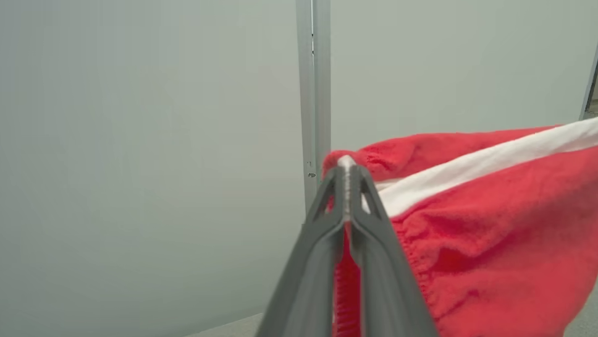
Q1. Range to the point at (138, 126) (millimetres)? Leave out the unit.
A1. 592

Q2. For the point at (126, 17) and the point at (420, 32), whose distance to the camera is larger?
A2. point at (420, 32)

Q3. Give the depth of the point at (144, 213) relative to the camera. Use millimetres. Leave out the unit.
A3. 652

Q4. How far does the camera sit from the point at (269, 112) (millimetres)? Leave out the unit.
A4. 644

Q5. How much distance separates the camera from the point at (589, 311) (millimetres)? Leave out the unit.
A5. 433

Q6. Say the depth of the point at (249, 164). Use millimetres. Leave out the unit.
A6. 673

